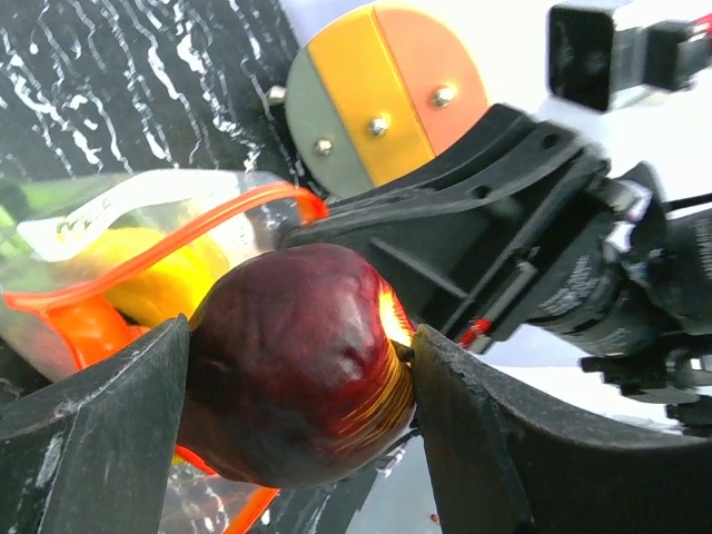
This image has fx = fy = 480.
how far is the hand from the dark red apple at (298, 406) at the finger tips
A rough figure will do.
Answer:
3cm
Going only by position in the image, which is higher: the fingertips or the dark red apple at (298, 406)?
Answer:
the fingertips
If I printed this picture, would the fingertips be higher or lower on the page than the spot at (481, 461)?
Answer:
higher
